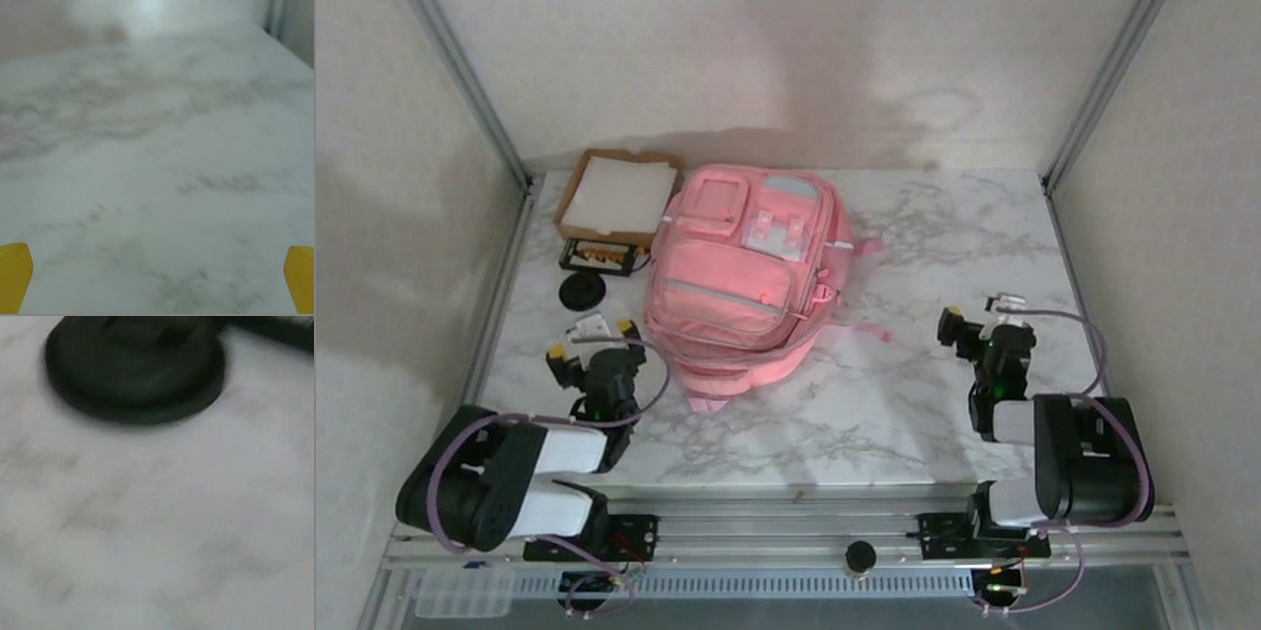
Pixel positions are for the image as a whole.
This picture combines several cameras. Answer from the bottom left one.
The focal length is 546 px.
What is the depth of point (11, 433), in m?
0.24
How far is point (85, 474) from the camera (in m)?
0.22
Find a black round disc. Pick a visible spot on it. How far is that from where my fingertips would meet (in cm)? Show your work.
Where the fingertips would meet: pixel (94, 569), depth ≈ 9.5 cm
Black round disc: pixel (135, 357), depth ≈ 24.8 cm
Forward = object depth − fingertip depth = 24.8 − 9.5 = 15.3 cm
Right of the fingertips ≈ 2.0 cm
Down from the fingertips ≈ -4.9 cm
Total distance = √(forward² + right² + down²) = √(15.3² + 2.0² + (-4.9)²) = 16.2 cm
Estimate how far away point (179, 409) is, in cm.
23.5
